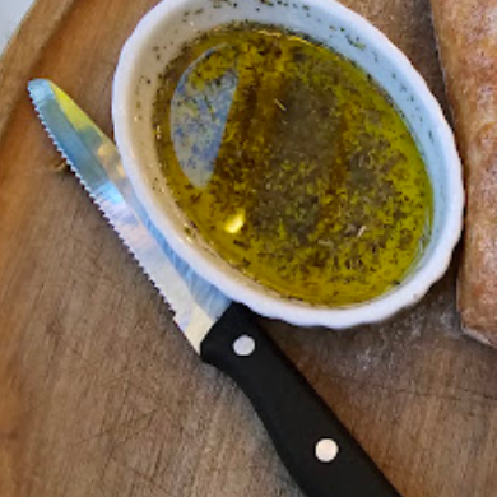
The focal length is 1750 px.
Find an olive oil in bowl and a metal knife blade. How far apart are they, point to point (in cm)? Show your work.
Olive oil in bowl: pixel (292, 163), depth ≈ 64.1 cm
Metal knife blade: pixel (125, 210), depth ≈ 63.6 cm
Difference in the image plane ≈ 6.3 cm
Depth difference = 64.1 − 63.6 = 0.5 cm
Straight-line distance = √(difference in the image plane² + depth difference²) = √(6.3² + 0.5²) = 6.3 cm
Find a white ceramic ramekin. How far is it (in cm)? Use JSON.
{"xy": [326, 32], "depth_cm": 64.1}
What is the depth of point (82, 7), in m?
0.680
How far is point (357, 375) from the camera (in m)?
0.627
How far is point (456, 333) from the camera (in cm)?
62.9
